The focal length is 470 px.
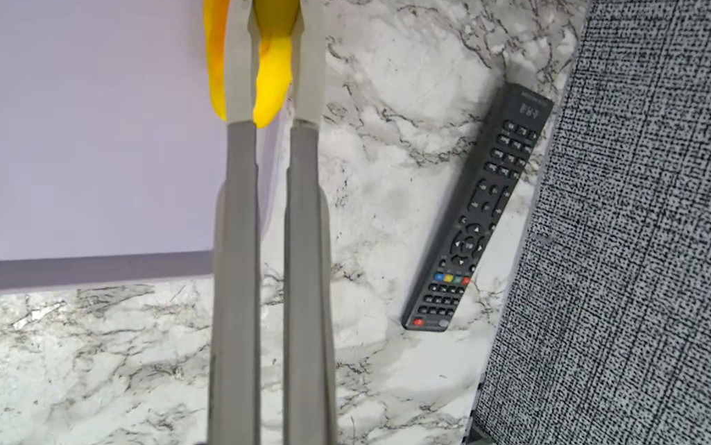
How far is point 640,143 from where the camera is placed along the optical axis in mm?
413

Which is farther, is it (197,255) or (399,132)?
(399,132)

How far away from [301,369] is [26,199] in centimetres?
18.3

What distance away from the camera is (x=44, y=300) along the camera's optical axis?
0.211m

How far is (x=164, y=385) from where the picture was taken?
0.265 metres

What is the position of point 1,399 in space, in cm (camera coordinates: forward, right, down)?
(21.3, -18.1, 8.5)

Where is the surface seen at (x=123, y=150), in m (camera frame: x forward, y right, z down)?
(0.207, -0.112, -0.032)

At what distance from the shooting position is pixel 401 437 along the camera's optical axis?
0.410 m

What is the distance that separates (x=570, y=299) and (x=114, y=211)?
403 millimetres

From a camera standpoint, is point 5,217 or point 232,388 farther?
point 5,217

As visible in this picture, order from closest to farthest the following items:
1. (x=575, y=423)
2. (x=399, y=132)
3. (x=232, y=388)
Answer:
(x=232, y=388)
(x=399, y=132)
(x=575, y=423)

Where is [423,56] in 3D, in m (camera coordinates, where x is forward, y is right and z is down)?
(0.294, 0.039, -0.096)

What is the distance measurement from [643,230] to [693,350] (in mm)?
88

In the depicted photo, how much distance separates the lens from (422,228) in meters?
0.342

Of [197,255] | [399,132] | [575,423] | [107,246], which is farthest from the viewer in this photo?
[575,423]

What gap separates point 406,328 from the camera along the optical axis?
357mm

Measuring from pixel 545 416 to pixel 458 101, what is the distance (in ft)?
1.050

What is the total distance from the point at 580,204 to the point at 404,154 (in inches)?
8.65

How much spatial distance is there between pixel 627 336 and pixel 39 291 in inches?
17.13

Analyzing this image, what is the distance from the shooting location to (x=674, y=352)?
0.402m

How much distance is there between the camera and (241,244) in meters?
0.081

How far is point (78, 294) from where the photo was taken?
0.219 meters

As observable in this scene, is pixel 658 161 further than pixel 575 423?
No
